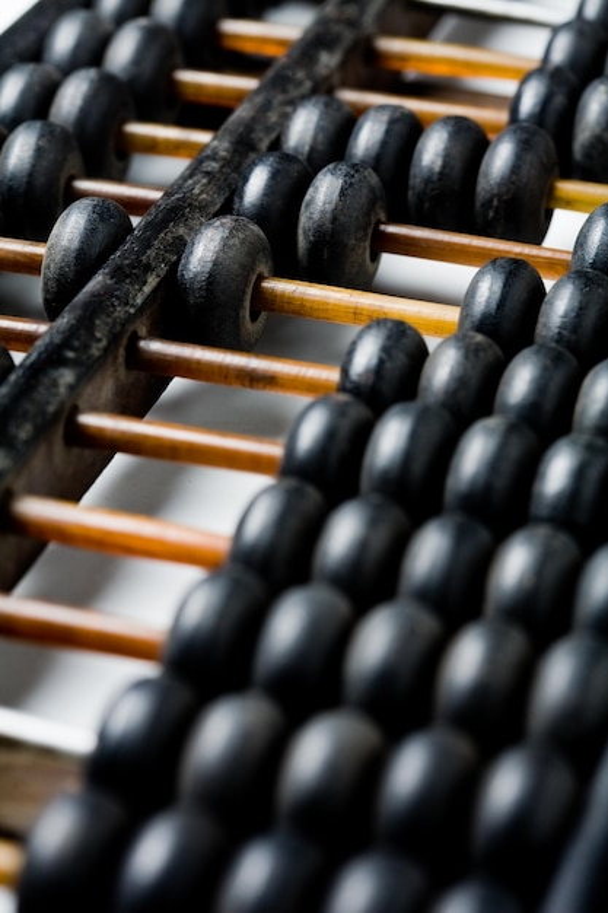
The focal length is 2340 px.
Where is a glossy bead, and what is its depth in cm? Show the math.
Location: (522, 816)
Edge pixels: (508, 883), (537, 746)
Apparent span = √((537 − 508)² + (883 − 746)²) = 140 px
Physical span ≈ 1.5 cm
Distance from the camera = focal length × physical span ÷ apparent span = 2340 × 1.5 ÷ 140 = 25.1 cm
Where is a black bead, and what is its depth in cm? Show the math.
Location: (234, 760)
Edge pixels: (222, 827), (247, 692)
Apparent span = √((247 − 222)² + (827 − 692)²) = 137 px
Physical span ≈ 1.6 cm
Distance from the camera = focal length × physical span ÷ apparent span = 2340 × 1.6 ÷ 137 = 27.3 cm
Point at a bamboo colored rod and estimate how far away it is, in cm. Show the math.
Location: (114, 533)
Edge pixels: (6, 512), (225, 553)
Apparent span = √((225 − 6)² + (553 − 512)²) = 223 px
Physical span ≈ 2.9 cm
Distance from the camera = focal length × physical span ÷ apparent span = 2340 × 2.9 ÷ 223 = 30.4 cm
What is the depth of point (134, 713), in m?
0.271
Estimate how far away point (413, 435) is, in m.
0.299
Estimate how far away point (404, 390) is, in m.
0.319
